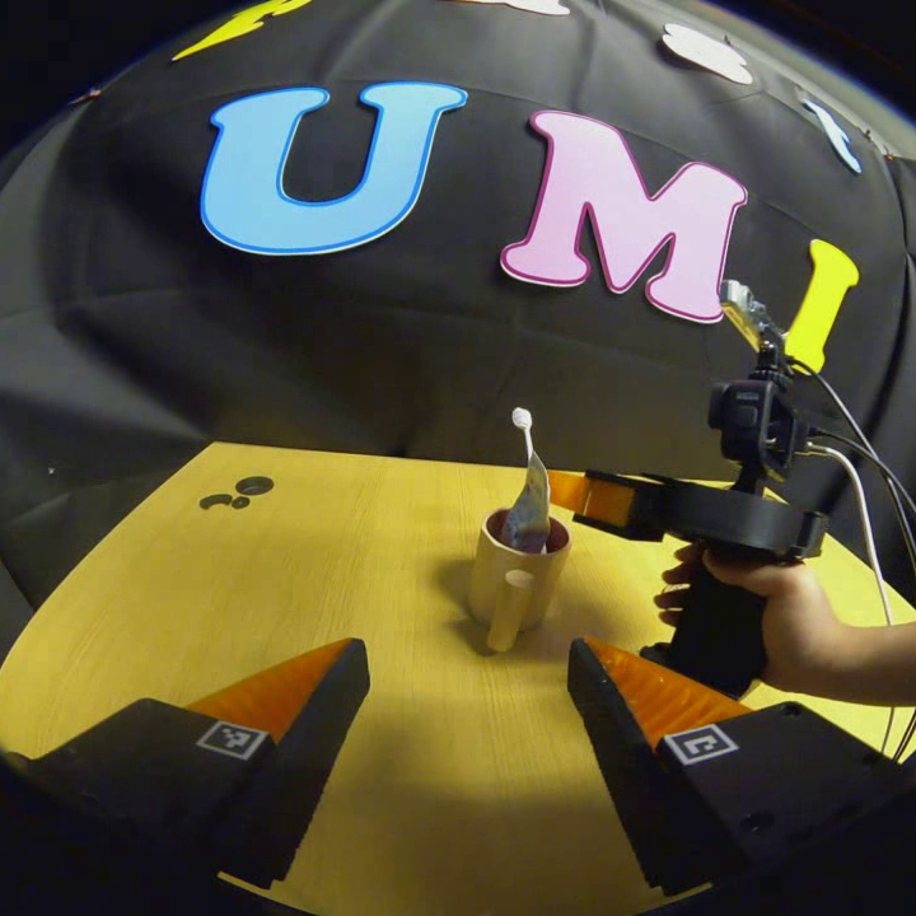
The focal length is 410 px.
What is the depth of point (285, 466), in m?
0.56
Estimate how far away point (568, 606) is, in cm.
37.5
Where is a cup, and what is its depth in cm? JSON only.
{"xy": [512, 576], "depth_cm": 26.9}
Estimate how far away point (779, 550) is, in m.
0.15
